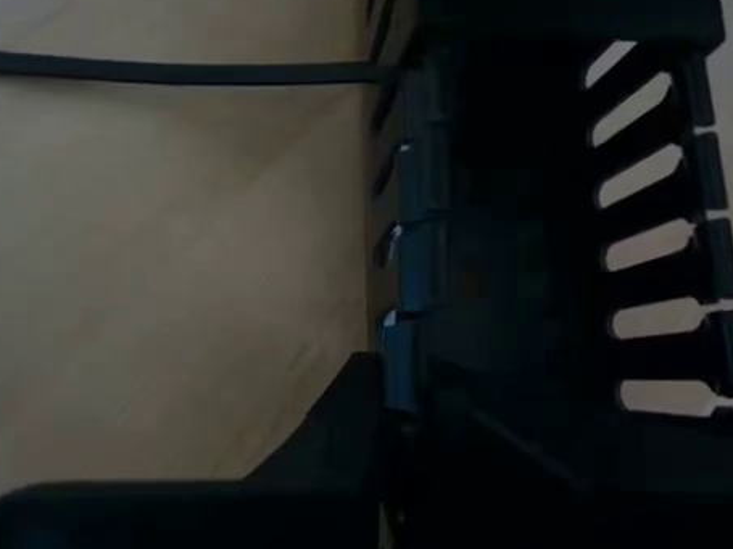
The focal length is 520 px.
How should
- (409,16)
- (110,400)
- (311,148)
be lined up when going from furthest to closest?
(311,148), (110,400), (409,16)

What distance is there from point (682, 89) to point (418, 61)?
4.7 centimetres

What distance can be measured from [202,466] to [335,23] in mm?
113

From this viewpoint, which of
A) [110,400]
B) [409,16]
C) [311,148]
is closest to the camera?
[409,16]

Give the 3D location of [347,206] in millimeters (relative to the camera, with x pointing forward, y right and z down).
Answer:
(127, -5, -16)

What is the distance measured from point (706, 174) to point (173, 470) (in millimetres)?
115

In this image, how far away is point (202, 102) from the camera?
12.2cm

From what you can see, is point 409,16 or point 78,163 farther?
point 78,163

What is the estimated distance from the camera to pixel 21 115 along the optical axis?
10.9 cm

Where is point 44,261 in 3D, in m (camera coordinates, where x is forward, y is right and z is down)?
(0.106, -0.068, -0.003)

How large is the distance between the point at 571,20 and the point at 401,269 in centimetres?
4.8

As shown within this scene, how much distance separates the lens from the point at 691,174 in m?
0.093

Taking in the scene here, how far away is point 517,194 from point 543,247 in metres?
0.013

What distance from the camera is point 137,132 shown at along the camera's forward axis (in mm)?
116

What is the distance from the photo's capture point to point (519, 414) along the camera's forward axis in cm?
6.2

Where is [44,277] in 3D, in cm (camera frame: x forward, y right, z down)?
(10.5, -6.7, 0.1)

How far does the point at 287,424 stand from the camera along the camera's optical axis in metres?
0.114

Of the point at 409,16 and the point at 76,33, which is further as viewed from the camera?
the point at 76,33

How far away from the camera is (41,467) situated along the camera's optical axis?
99 mm

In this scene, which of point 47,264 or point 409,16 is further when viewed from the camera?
point 47,264

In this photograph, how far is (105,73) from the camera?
115 millimetres

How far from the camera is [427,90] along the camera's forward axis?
0.084 meters

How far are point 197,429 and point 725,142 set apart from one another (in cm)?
17.6
